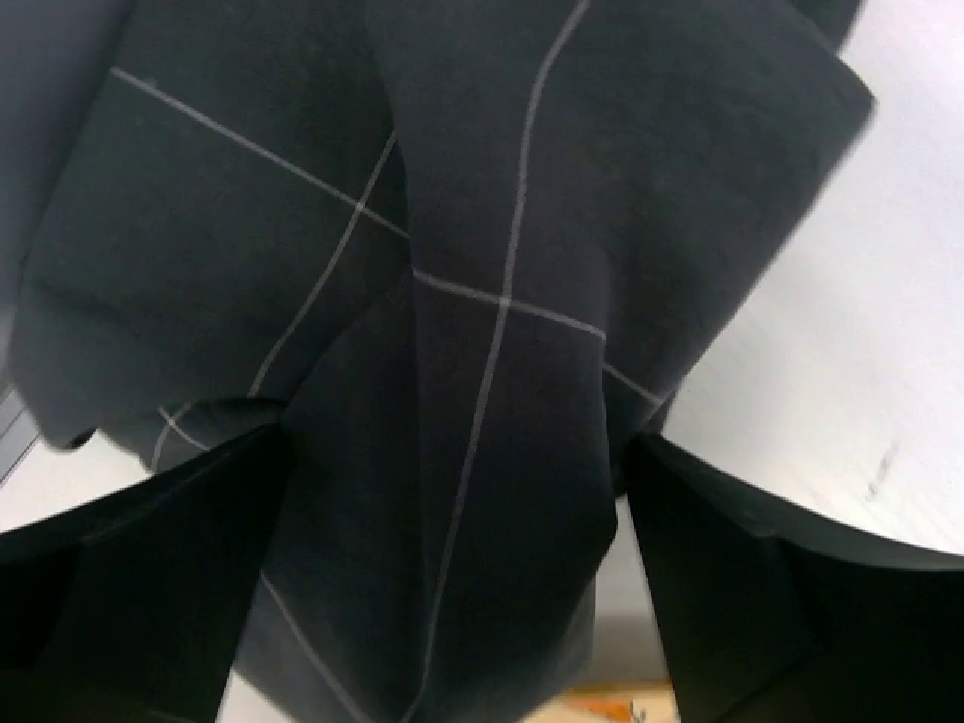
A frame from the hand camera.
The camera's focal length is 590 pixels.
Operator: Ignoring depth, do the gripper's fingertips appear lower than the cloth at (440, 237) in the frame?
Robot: Yes.
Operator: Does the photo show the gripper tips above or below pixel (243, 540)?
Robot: In the photo, the gripper tips are above pixel (243, 540).
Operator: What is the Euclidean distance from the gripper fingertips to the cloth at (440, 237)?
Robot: My estimate: 0.053m.
